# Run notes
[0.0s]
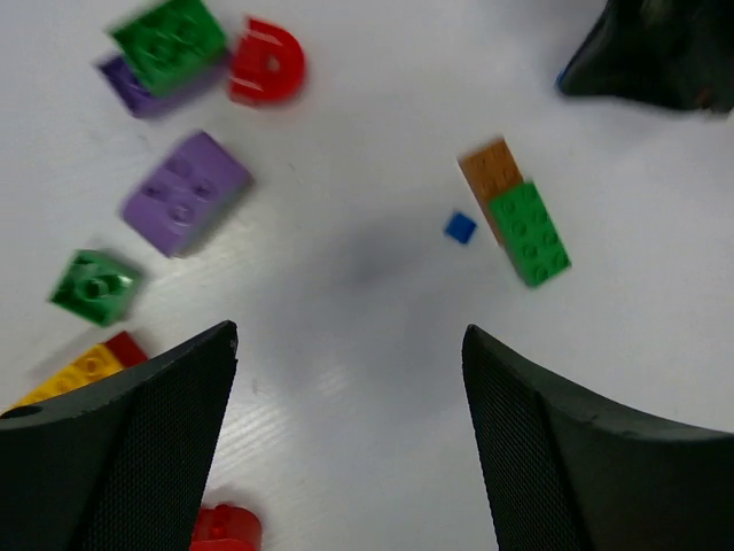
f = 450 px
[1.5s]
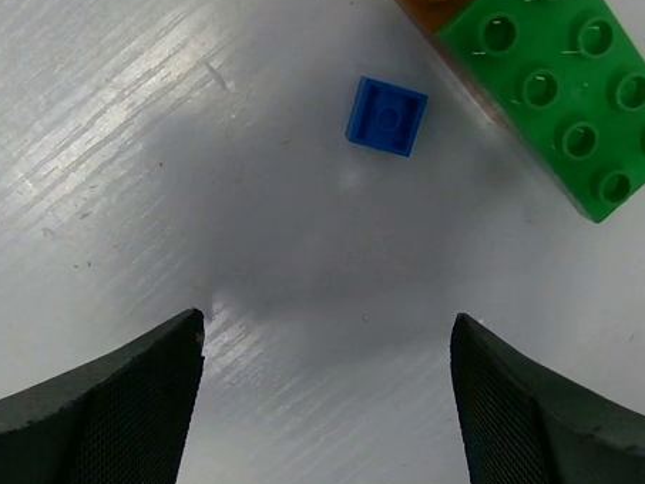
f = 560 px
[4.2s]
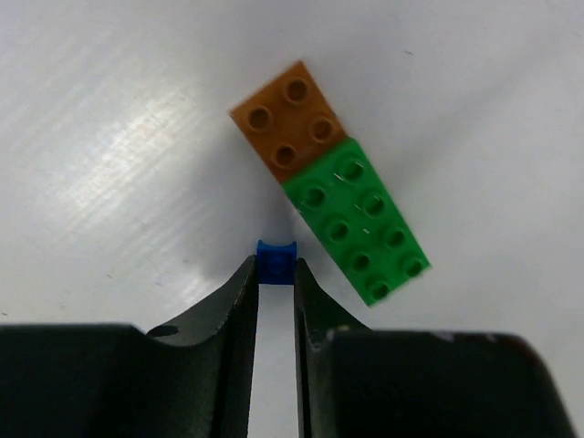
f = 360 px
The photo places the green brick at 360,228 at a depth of 13 centimeters.
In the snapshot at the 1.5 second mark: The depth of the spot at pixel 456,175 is 15 centimeters.
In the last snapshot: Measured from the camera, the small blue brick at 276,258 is 14 centimeters away.
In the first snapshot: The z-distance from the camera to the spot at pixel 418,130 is 28 centimeters.
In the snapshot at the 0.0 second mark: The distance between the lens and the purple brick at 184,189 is 22 centimeters.
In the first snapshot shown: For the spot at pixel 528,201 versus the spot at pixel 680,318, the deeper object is the spot at pixel 680,318.
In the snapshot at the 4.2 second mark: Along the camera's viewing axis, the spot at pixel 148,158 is 13 centimeters out.
